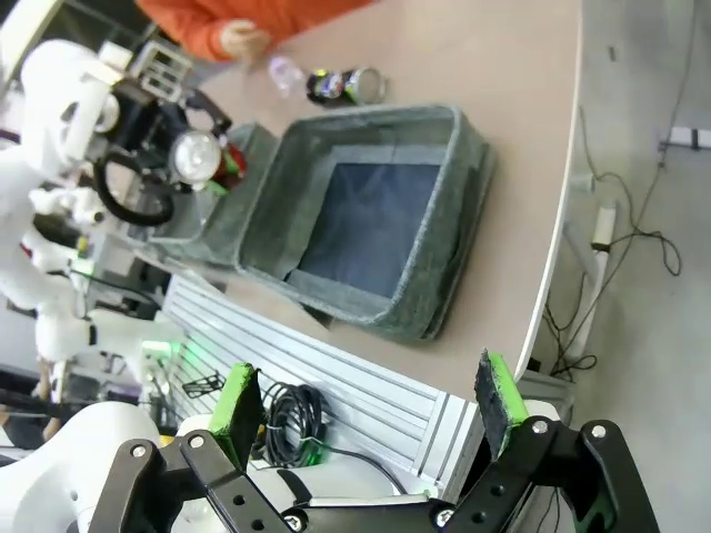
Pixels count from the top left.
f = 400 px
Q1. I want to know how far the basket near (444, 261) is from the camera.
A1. About 36.8 cm.

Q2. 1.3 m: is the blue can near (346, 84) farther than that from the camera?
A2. No.

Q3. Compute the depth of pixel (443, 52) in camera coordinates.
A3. About 49.7 cm.

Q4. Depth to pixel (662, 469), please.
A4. About 83.8 cm.

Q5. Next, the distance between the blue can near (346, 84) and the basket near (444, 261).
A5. About 32.5 cm.

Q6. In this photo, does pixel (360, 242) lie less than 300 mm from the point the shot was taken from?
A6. No.

